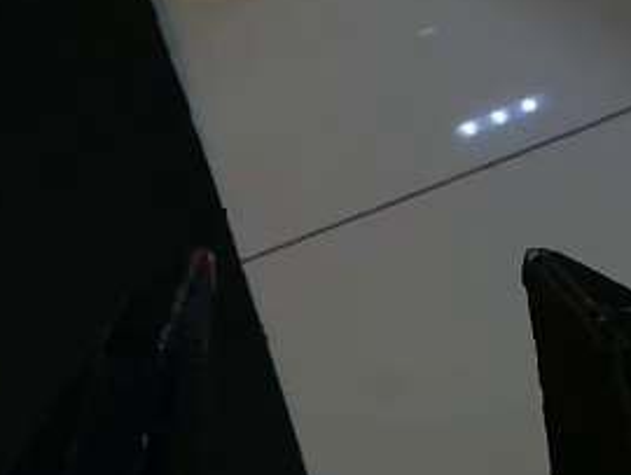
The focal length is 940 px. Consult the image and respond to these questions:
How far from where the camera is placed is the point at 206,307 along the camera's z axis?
100mm

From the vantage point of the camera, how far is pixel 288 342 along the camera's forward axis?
610mm

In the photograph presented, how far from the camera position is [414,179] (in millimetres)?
620

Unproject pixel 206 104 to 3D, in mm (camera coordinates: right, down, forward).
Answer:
(-78, -95, 663)

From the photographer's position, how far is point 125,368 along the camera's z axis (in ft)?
0.263

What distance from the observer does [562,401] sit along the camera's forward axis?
3.88 inches

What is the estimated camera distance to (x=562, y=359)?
9.8 cm

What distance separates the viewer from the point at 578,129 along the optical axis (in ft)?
1.991

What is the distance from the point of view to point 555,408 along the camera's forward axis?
0.333 ft

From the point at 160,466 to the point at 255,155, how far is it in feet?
1.889

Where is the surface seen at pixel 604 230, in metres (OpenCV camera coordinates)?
(0.179, -0.005, 0.588)

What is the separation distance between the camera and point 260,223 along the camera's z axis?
0.635 metres

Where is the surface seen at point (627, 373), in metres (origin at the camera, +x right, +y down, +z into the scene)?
(0.026, 0.011, 0.081)
